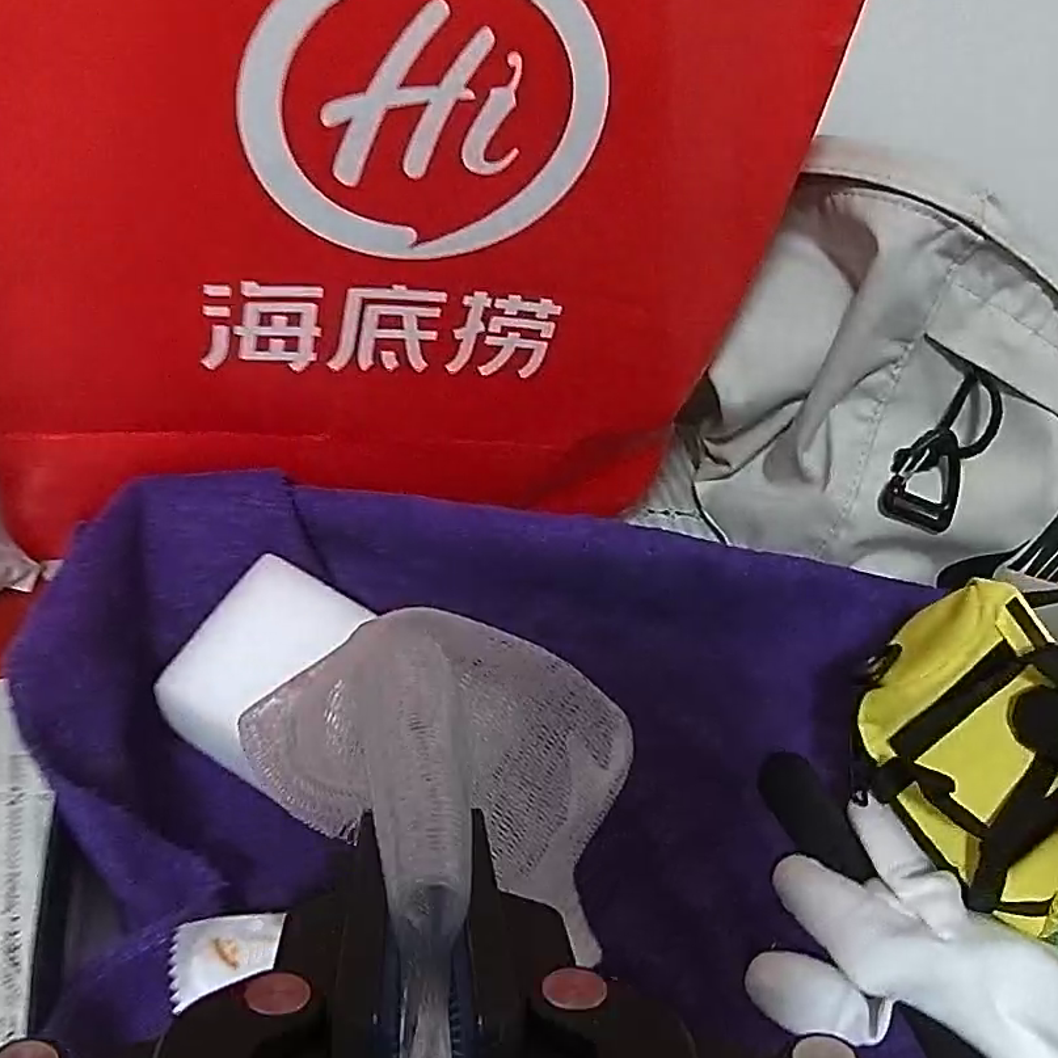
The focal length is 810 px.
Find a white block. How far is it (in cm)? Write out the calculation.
Pixel: (247, 664)
Endpoints: (201, 751), (311, 576)
Apparent size = √((311 - 201)² + (751 - 576)²) = 207 px
Real size ≈ 5.4 cm
Depth = focal length · real size / apparent size = 810 · 5.4 / 207 = 21.1 cm
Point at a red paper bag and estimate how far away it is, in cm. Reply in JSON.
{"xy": [404, 113], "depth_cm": 15.4}
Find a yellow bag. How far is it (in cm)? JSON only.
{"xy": [981, 768], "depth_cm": 19.5}
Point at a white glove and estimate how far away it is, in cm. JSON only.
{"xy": [941, 965], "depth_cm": 16.9}
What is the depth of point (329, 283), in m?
0.189
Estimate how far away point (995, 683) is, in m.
0.197
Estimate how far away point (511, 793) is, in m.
0.137
